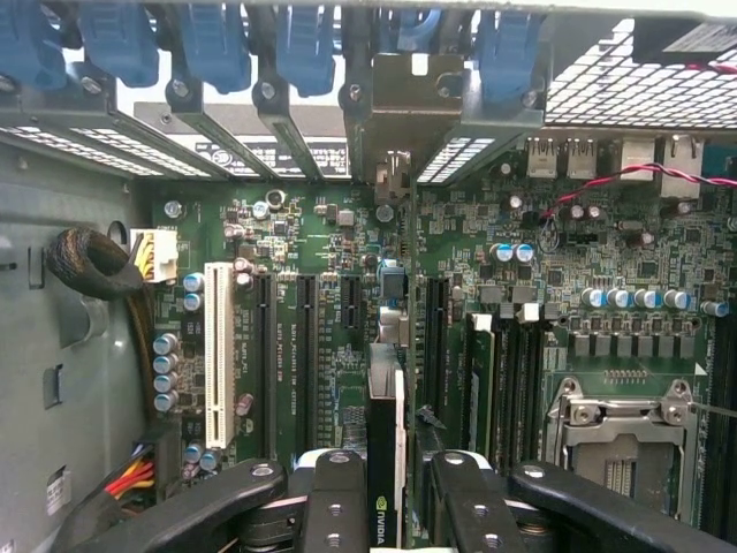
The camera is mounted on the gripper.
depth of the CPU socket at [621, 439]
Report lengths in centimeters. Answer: The CPU socket at [621, 439] sits about 22.2 cm away.
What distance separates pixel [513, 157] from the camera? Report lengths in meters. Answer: Its depth is about 0.202 m.
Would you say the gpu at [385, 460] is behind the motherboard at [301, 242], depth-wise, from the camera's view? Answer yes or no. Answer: no
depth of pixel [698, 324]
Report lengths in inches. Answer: Maybe 8.7 in.
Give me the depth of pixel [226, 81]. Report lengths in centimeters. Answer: It's roughly 9.8 cm from the lens.
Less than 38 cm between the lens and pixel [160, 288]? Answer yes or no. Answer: yes
